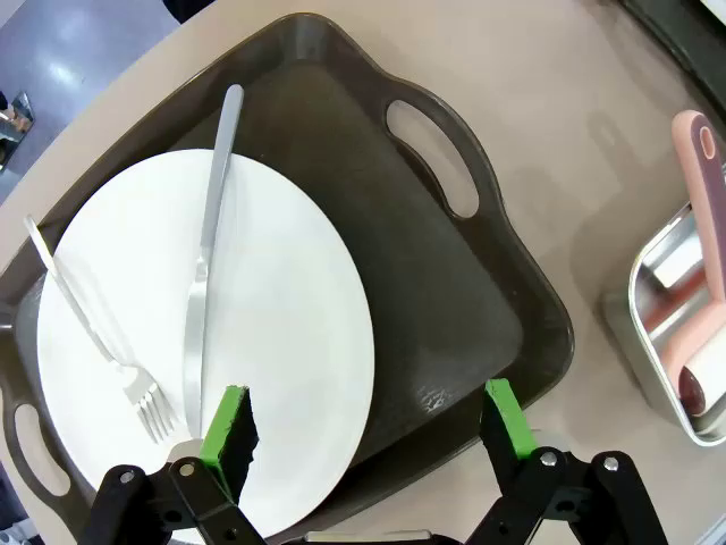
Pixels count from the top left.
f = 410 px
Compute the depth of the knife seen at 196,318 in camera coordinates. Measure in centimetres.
About 23.5 centimeters
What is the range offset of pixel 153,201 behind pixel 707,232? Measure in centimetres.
About 8.2 centimeters
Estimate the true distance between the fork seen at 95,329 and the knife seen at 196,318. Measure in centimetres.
About 8.5 centimeters
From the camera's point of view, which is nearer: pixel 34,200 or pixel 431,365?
Pixel 431,365
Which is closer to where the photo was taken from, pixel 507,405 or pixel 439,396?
Pixel 507,405
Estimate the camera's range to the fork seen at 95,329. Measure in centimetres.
About 24.2 centimeters
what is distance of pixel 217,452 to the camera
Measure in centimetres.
About 10.0 centimeters
